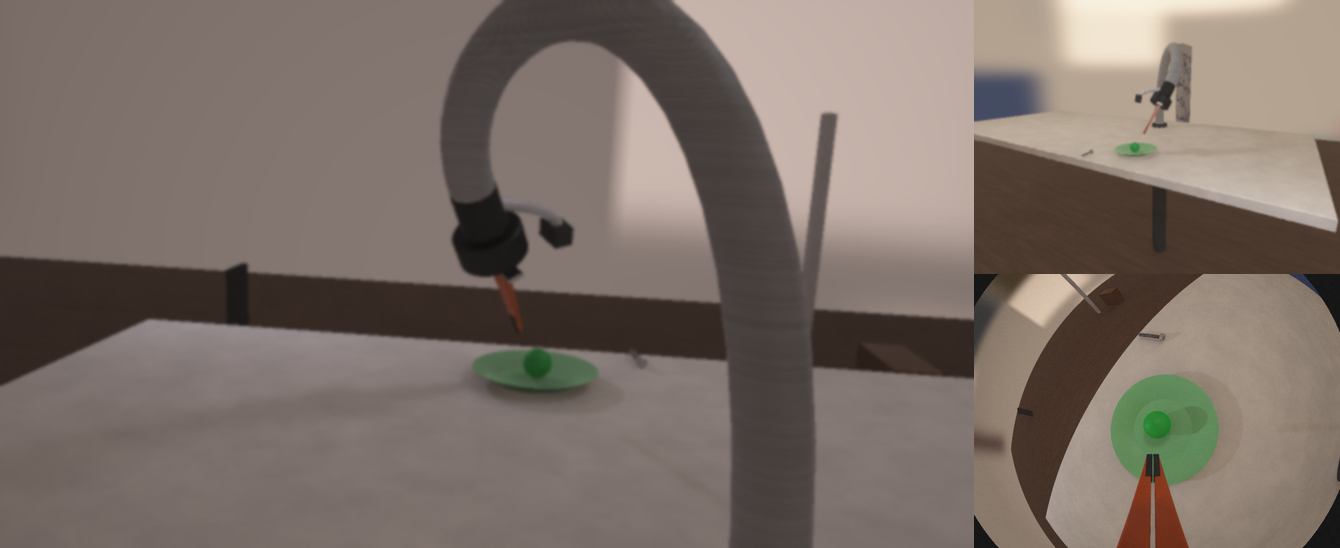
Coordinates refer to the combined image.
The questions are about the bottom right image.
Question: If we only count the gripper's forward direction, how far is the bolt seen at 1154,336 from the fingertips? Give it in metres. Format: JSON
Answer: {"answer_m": 0.153}

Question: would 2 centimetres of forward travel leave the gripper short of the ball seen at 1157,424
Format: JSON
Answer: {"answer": true}

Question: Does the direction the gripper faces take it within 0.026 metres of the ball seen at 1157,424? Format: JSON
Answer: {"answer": true}

